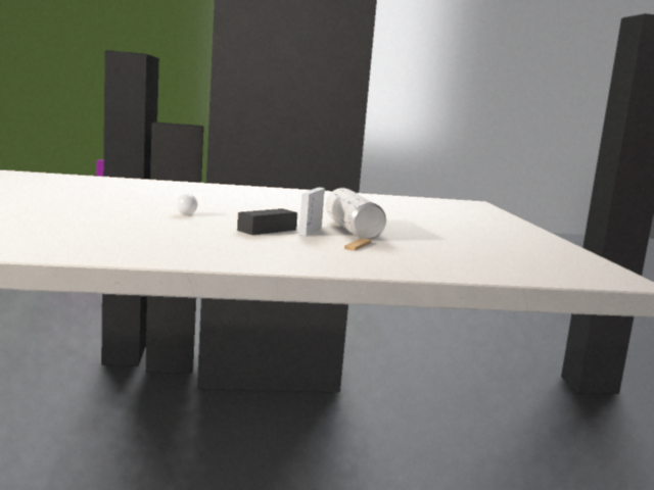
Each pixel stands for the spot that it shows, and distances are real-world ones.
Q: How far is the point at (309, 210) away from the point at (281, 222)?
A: 4.3 centimeters
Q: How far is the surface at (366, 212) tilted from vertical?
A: 1°
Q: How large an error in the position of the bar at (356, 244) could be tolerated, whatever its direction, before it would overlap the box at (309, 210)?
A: 7.2 centimeters
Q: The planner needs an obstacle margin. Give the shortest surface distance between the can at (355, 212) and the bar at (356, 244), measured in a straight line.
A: 0.6 centimeters
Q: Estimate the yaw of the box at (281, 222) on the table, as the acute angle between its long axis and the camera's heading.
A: 43°
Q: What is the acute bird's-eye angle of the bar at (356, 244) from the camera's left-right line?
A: 66°
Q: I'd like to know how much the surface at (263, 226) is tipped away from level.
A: 90°
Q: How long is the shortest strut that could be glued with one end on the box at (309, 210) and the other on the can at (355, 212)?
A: 1.6 centimeters
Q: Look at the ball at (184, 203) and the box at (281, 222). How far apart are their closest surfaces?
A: 10.3 centimeters
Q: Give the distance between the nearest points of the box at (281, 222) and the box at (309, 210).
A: 1.3 centimeters
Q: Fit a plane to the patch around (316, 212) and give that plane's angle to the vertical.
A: 0°
